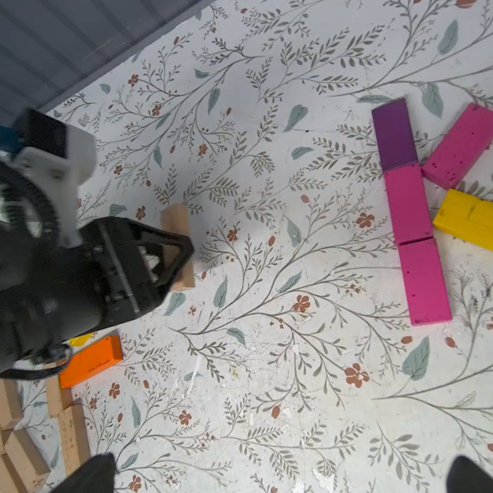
Input: Does the pink blocks located at (x=410, y=202) appear on the left or right relative to the tool tip?
Output: Right, that's it.
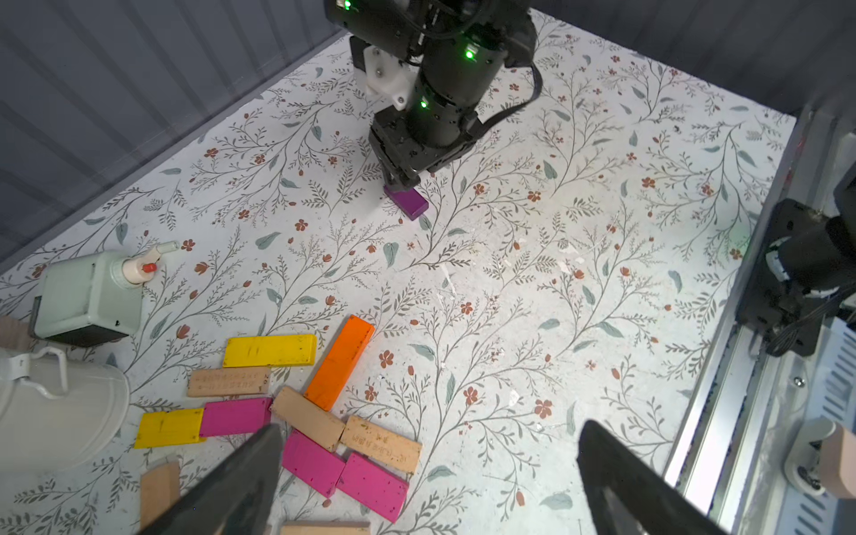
Input: Does the long orange plank appear on the left or right relative to the tool tip?
Output: Left, that's it.
